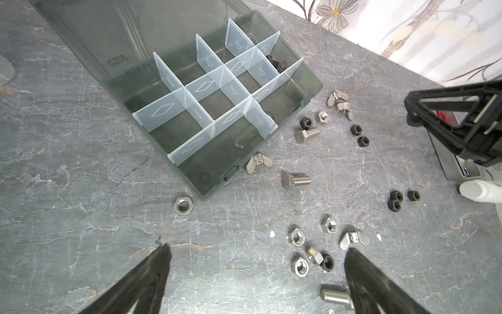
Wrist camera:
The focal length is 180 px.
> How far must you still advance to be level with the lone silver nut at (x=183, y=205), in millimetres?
135
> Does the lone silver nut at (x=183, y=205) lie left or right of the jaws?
left
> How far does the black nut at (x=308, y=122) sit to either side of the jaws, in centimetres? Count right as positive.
10.9
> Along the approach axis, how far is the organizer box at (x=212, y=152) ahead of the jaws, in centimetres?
19.7
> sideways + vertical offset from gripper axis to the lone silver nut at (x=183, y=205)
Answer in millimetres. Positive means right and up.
-103, -87
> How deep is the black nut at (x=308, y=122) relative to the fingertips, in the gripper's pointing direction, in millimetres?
284
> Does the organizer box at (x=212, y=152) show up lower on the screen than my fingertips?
no
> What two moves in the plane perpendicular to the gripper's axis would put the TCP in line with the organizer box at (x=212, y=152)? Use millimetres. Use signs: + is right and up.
-70, -37
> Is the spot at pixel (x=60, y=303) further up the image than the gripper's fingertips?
no
